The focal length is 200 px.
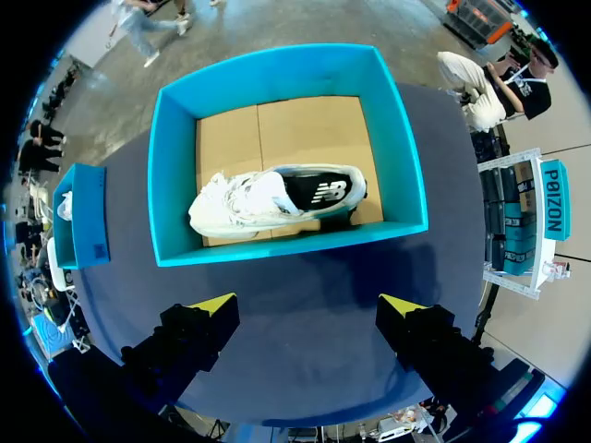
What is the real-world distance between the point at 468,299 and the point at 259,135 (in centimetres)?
64.7

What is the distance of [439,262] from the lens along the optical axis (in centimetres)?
35.7

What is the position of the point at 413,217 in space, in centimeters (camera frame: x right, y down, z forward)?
(14.3, -1.3, 23.9)

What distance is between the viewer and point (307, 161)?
13.52 inches

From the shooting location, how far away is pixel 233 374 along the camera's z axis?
36.9 cm

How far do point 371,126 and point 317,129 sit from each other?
104 millimetres

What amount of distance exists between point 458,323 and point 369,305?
308 mm

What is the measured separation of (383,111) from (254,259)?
34.6 cm

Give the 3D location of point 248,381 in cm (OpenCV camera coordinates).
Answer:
(-15.6, 40.4, 37.0)

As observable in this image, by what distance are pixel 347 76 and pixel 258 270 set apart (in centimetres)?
40.5

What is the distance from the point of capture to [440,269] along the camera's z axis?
1.173 ft

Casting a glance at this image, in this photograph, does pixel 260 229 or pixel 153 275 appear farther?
pixel 153 275

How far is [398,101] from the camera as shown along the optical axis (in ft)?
0.673

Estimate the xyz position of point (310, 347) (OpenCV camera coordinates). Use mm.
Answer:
(5, 261, 364)

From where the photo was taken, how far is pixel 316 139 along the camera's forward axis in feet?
1.117

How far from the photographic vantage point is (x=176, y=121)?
260 mm

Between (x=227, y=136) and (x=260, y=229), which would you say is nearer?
(x=260, y=229)

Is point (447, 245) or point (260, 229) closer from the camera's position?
point (260, 229)

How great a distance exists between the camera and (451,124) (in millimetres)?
340

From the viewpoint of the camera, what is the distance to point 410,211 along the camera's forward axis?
0.799ft

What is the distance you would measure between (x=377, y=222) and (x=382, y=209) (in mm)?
31
